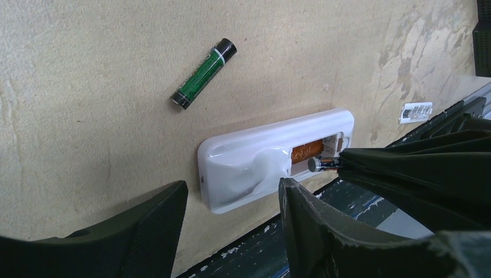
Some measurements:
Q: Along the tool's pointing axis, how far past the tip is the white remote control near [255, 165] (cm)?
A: 0.9 cm
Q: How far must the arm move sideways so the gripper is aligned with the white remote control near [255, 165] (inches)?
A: 0.5 in to the right
